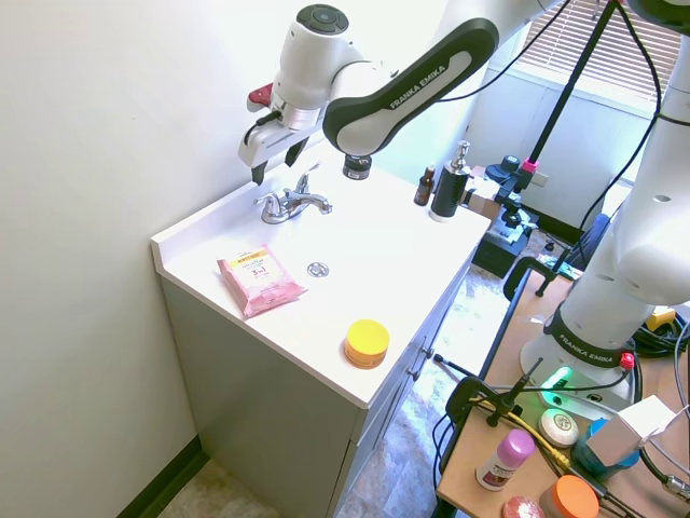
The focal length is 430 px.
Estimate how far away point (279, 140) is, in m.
0.733
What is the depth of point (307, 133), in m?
0.797
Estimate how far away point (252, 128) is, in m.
0.666
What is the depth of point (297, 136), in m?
0.772
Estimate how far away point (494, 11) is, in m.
0.488
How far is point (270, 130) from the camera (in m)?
0.690
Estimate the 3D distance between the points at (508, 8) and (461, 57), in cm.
6.9
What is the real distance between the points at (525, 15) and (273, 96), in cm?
37.5
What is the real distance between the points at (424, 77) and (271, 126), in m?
0.275
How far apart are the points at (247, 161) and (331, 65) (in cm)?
21.6
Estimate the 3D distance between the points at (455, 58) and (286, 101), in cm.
27.2
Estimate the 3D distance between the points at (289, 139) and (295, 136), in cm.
1.7
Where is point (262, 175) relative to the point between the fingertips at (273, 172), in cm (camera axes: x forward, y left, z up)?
-5.8, 1.1, -1.8
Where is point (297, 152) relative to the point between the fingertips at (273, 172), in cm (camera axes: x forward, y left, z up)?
-1.6, -5.0, 3.6
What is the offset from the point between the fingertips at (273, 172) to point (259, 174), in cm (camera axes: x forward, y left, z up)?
-6.4, 1.6, -1.7
